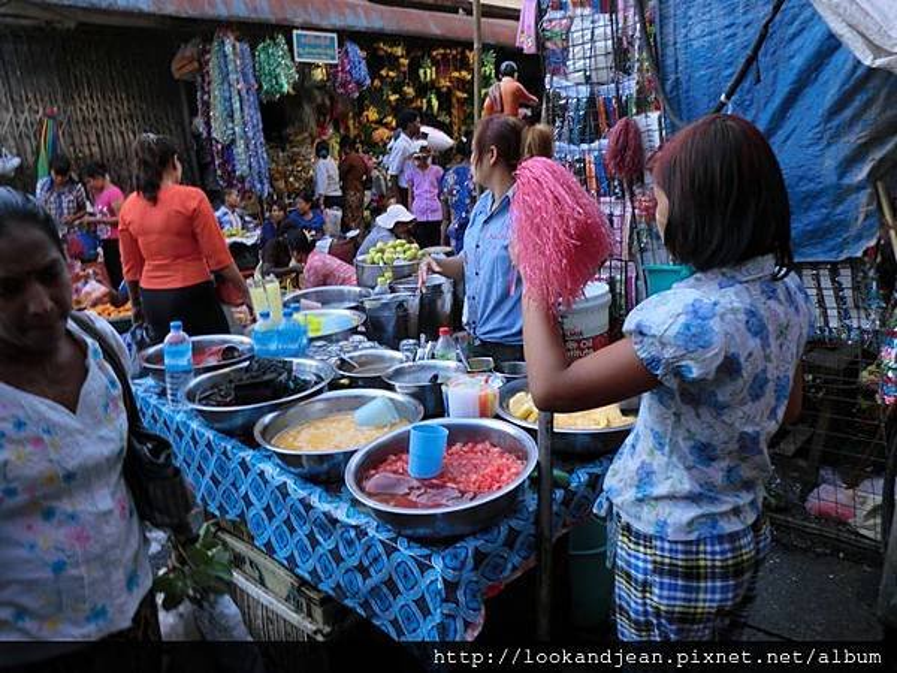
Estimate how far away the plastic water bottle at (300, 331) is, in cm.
308.1
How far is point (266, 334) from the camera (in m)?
3.033
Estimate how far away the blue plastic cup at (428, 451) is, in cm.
189.8
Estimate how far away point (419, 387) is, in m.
2.615
